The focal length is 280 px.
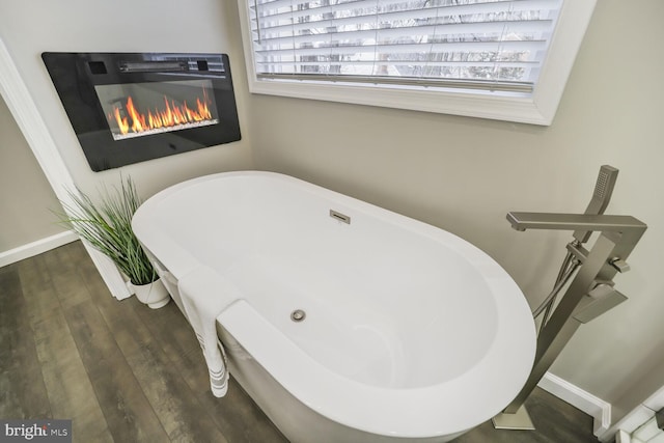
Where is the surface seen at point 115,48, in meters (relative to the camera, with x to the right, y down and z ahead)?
(-1.04, -0.84, 1.36)

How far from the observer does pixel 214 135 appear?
185 centimetres

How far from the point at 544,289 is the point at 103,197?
212cm

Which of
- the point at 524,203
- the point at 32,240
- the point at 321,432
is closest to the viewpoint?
the point at 321,432

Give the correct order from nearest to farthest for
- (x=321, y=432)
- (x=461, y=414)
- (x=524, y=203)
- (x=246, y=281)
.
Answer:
(x=461, y=414)
(x=321, y=432)
(x=524, y=203)
(x=246, y=281)

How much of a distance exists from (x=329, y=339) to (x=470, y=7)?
4.51 ft

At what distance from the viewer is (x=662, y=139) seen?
73 cm

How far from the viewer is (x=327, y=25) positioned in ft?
4.22

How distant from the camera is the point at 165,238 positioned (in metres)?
1.10

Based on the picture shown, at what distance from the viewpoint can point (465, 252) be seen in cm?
99

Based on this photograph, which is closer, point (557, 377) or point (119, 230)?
point (557, 377)

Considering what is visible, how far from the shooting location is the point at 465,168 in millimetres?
1097

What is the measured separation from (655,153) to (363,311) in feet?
3.69

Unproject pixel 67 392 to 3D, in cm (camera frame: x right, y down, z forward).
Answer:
(-117, 76, 124)

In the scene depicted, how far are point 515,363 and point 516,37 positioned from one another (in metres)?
0.94

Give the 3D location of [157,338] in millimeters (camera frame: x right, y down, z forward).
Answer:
(-922, 618, 1481)

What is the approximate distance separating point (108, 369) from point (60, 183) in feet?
3.05

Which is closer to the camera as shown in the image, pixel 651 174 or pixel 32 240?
pixel 651 174

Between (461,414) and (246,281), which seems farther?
(246,281)

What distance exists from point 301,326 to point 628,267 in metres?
1.17

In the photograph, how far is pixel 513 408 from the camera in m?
1.11

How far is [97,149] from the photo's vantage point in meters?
1.42

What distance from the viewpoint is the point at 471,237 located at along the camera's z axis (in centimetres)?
119
